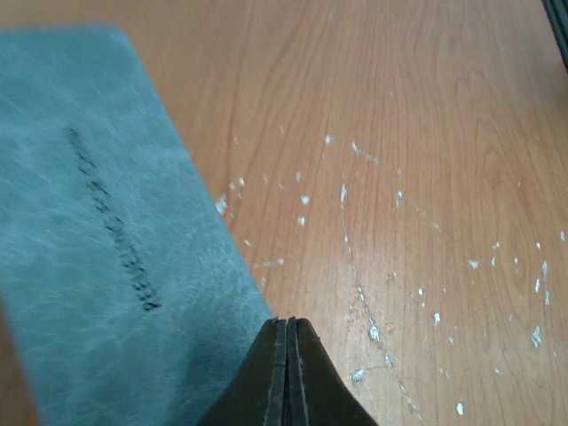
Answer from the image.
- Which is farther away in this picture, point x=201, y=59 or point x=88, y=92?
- Point x=201, y=59.
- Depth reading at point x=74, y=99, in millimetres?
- About 115 mm.
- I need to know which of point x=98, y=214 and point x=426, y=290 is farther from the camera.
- Point x=426, y=290.
